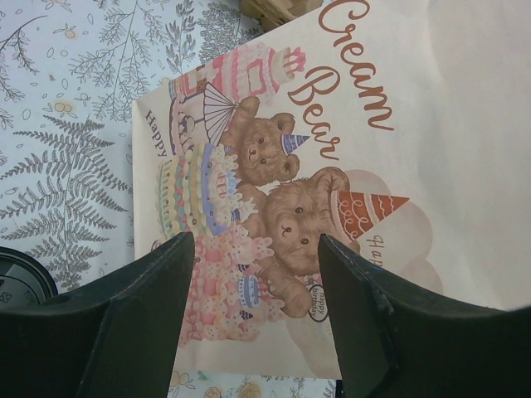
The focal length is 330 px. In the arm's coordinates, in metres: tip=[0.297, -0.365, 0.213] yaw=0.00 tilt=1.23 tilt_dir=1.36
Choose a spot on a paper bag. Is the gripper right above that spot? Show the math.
Paper bag: at (367, 124)
Going straight down, the gripper lands at: (157, 272)
Gap right in the image: about 0.050 m
Gap up in the image: about 0.061 m
Image right, in the arm's axes = (cos(yaw), sin(yaw)) = (cos(0.00), sin(0.00)) = (1.000, 0.000)
Image up, in the arm's axes = (-sin(yaw), cos(yaw)) = (0.000, 1.000)
Move = gap right * image right + gap up * image up = 0.050 * (1.000, 0.000) + 0.061 * (0.000, 1.000) = (0.050, 0.061) m
New position = tip + move = (0.297, -0.365) + (0.050, 0.061) = (0.347, -0.304) m
Length of the move = sqrt(0.050^2 + 0.061^2) = 0.079 m
Lined up (within 0.02 m)? 0.079 >= 0.02, so no
